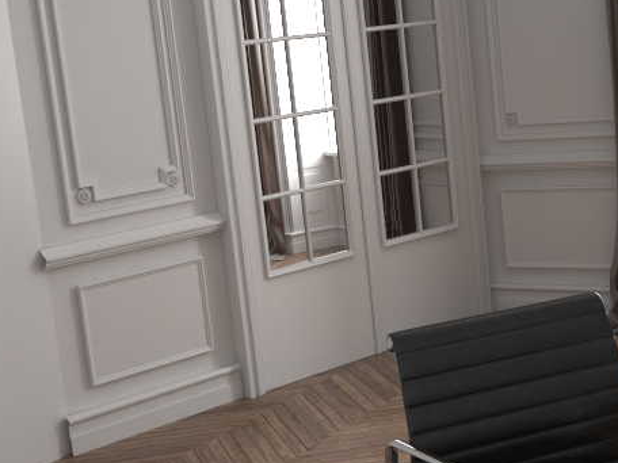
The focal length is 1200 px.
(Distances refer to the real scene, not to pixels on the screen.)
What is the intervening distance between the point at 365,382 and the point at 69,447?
1306 mm

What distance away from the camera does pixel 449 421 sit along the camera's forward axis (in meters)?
2.27

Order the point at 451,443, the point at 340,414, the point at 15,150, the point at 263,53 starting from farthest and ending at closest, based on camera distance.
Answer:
the point at 263,53, the point at 340,414, the point at 15,150, the point at 451,443

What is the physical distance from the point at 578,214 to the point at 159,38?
228 cm

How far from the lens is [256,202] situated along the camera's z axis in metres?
5.13

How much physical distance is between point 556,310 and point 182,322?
9.12 feet

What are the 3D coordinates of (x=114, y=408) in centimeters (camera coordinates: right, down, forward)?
(-77, 70, 474)

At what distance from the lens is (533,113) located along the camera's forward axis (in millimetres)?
5886

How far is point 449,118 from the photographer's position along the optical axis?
5844 mm

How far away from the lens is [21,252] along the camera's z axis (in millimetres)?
4462

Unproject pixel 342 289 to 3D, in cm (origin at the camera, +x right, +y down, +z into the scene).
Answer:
(15, 26, 548)

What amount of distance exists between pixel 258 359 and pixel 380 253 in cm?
85

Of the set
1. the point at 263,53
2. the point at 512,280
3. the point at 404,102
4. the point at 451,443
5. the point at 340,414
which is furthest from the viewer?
the point at 512,280

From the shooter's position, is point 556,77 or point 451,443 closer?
point 451,443

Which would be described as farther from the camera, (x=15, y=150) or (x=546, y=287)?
(x=546, y=287)

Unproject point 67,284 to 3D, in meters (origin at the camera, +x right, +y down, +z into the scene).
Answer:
(-0.94, 0.21, 4.63)

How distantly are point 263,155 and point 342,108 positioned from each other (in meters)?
0.49

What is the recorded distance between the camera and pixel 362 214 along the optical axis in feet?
18.2

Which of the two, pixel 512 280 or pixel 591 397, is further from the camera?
pixel 512 280

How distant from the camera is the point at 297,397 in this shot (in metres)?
5.09

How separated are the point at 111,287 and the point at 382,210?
1456mm

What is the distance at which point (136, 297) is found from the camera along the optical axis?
190 inches

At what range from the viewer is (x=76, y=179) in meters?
4.62
